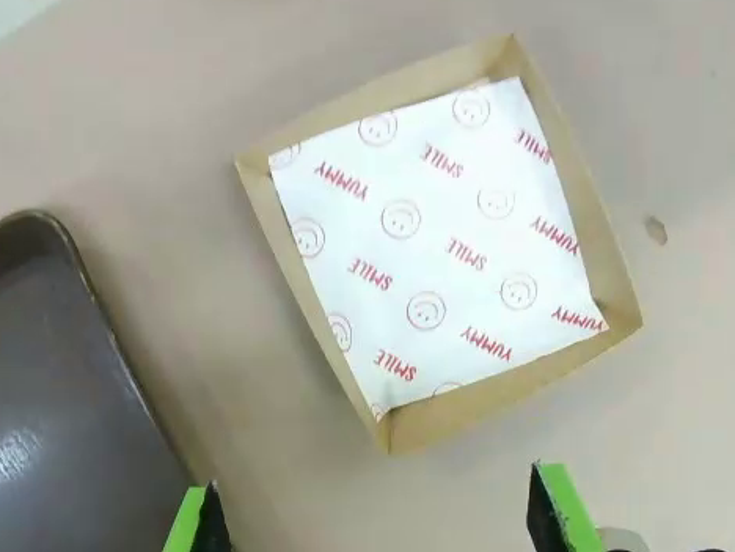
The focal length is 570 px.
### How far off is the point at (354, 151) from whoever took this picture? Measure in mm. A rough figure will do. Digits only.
250

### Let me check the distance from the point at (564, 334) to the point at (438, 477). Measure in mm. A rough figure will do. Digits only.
93

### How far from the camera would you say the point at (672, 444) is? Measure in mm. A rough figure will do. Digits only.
271

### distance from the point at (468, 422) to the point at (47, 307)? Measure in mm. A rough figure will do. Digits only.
209

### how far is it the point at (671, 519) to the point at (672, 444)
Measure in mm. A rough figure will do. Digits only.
49

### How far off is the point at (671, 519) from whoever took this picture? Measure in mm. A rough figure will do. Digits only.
274

